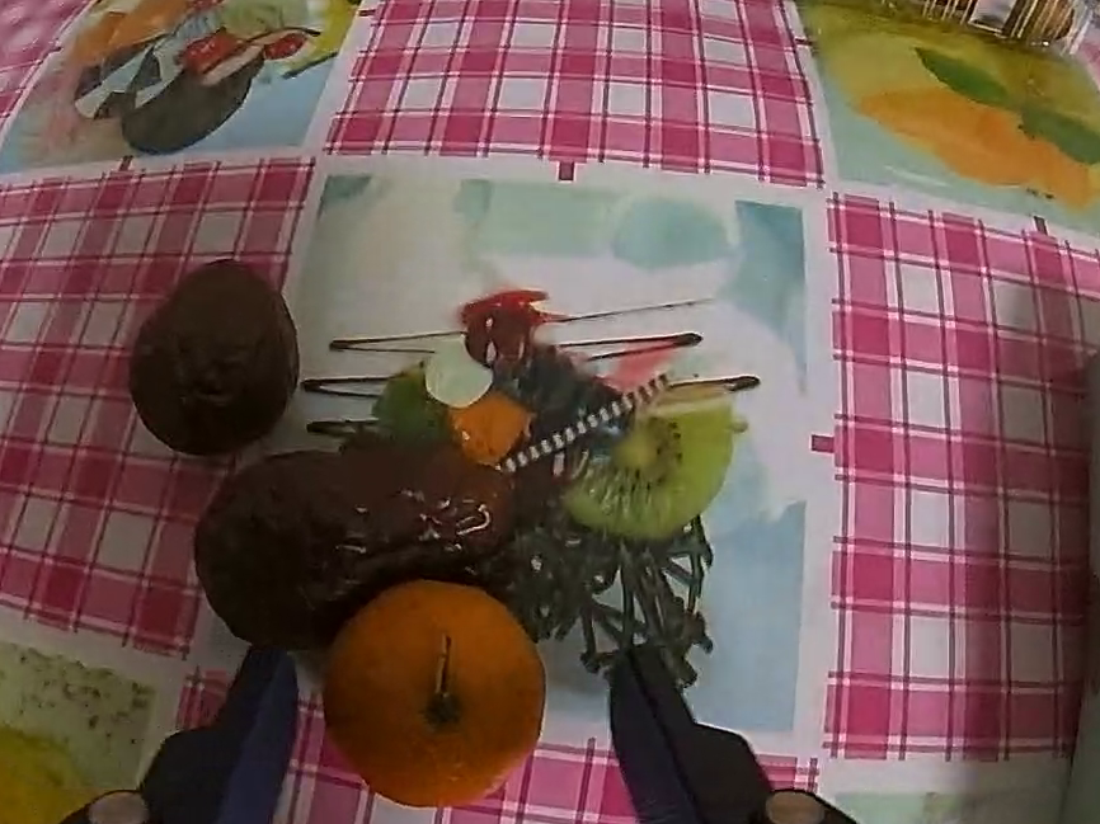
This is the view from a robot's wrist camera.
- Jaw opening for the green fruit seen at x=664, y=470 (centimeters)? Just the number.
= 2.1
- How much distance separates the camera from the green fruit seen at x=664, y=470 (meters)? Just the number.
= 0.147
